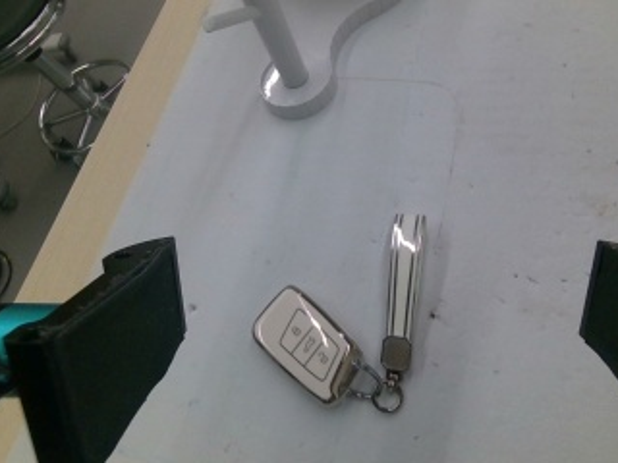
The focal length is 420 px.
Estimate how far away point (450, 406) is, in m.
0.215
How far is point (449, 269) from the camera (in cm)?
24.5
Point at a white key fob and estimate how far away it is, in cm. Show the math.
Location: (298, 334)
Edge pixels: (268, 304), (350, 386)
Size in the image = √((350 - 268)² + (386 - 304)²) = 116 px
True size ≈ 6.5 cm
Distance from the camera = focal length × true size / size in the image = 420 × 6.5 / 116 = 23.5 cm
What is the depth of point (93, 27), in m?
1.326
